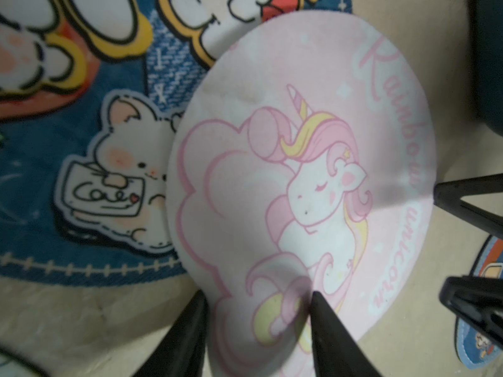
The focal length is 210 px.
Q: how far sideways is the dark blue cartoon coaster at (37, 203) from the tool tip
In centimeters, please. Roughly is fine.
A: Left by 7 centimeters.
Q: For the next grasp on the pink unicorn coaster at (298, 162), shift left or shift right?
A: Right.
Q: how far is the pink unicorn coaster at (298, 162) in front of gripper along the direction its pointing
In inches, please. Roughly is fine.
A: Approximately 1 inch.
